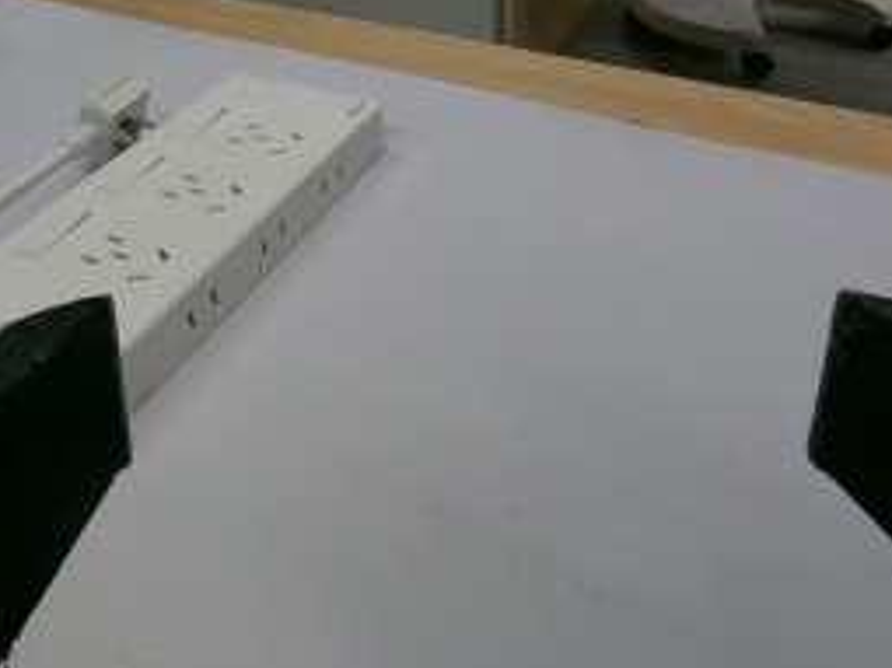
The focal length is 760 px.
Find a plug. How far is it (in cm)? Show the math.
Location: (110, 117)
Endpoints: (79, 151), (141, 89)
Span in the image = sqrt((141 - 79)**2 + (151 - 89)**2) = 88 px
Actual span ~ 4.2 cm
Distance = focal length * actual span / span in the image = 760 * 4.2 / 88 = 36.3 cm
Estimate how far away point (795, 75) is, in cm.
168.9
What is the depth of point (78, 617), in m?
0.198
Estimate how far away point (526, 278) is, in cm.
29.1
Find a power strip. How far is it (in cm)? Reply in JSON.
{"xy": [173, 229], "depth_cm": 28.6}
